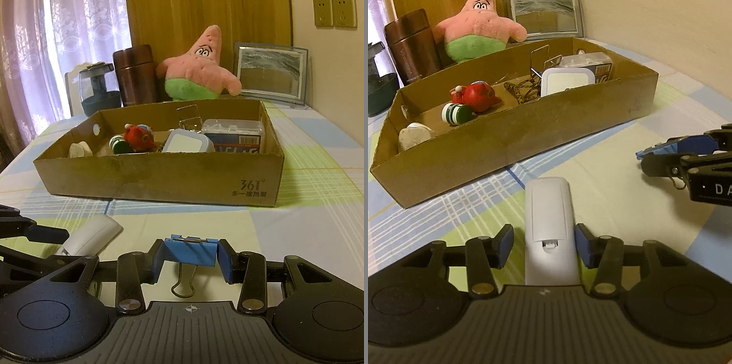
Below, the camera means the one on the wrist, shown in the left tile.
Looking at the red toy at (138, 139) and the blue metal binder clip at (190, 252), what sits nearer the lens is the blue metal binder clip.
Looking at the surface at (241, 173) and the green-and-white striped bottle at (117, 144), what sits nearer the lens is the surface at (241, 173).
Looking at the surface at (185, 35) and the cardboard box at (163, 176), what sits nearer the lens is the cardboard box at (163, 176).
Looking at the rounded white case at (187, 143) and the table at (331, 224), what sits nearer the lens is the table.
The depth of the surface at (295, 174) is 10.2in.
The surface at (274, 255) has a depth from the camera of 6.7in.
